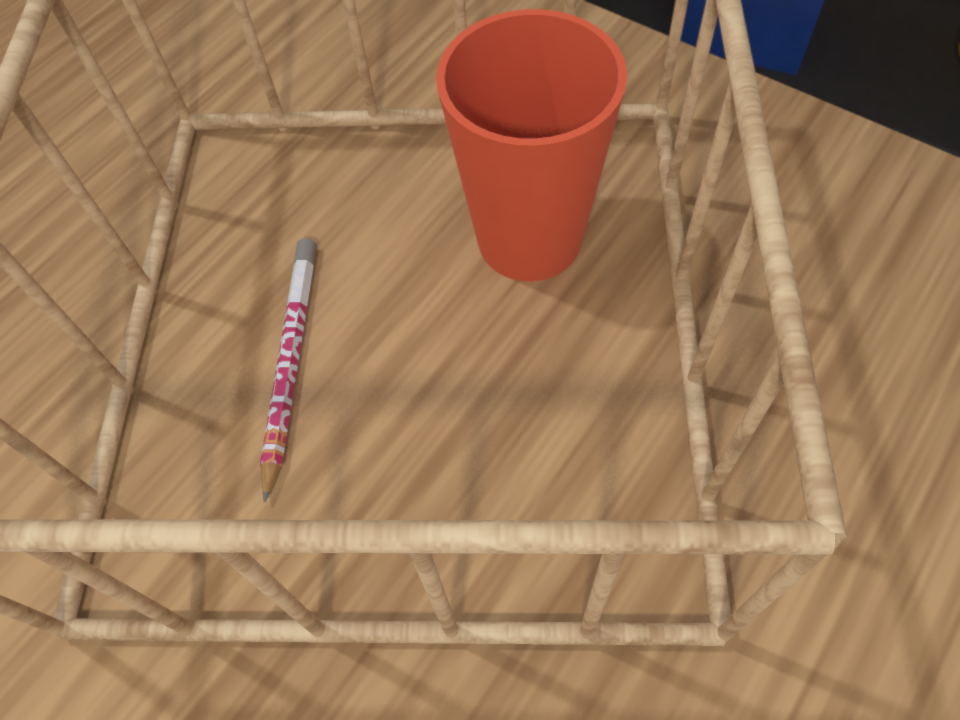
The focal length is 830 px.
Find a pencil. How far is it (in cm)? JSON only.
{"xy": [287, 365], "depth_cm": 33.9}
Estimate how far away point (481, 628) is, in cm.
28.5
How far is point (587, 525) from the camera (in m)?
0.185
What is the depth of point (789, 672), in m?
0.282
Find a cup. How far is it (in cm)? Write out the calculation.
Position in the image: (531, 99)
Edges: (482, 254), (550, 10)
Span in pixels = √((550 - 482)² + (254 - 10)²) = 253 px
True span ≈ 10.0 cm
Depth = focal length · true span / span in pixels = 830 · 10.0 / 253 = 32.8 cm
